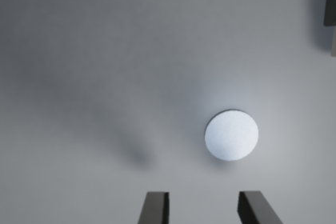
<question>Robot, how far forward along the gripper's pointing direction is the coin from your fingertips?</question>
<answer>0.6 inches</answer>
<question>Would the gripper have to move left or right to meet the coin?</question>
<answer>right</answer>
<question>In the camera on the hand, the coin is how much up or down from the gripper center line?</question>
<answer>0.8 inches up</answer>
